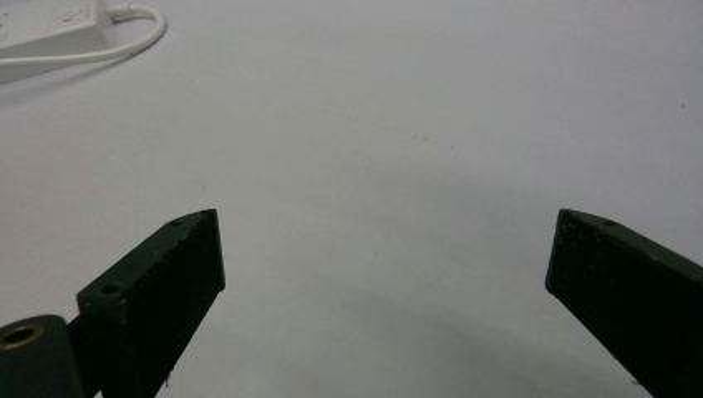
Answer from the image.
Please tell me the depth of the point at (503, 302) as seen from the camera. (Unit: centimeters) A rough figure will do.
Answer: 13 centimeters
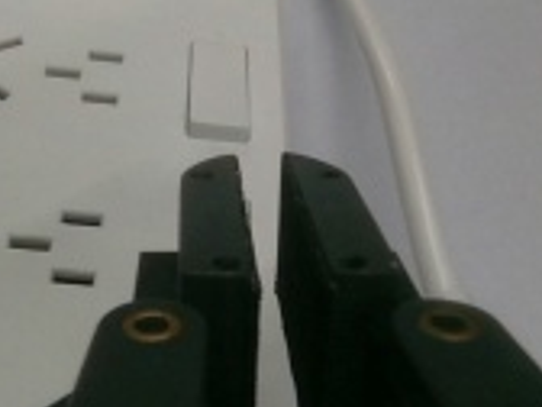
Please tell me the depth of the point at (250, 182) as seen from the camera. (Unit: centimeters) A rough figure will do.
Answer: 14 centimeters
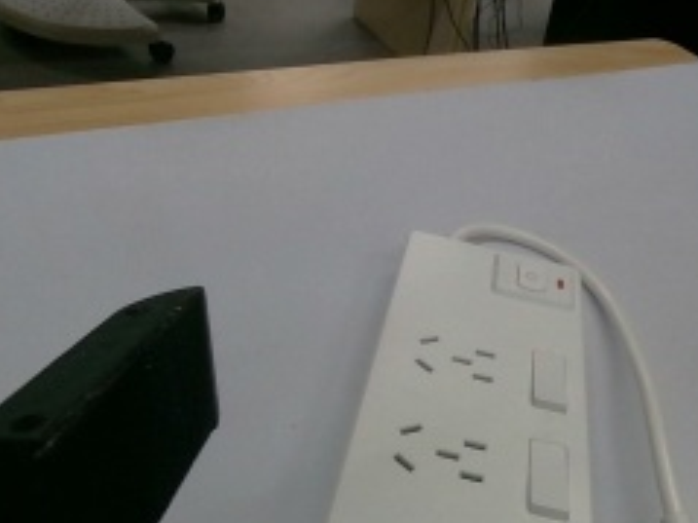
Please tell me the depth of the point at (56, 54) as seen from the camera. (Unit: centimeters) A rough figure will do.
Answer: 175 centimeters
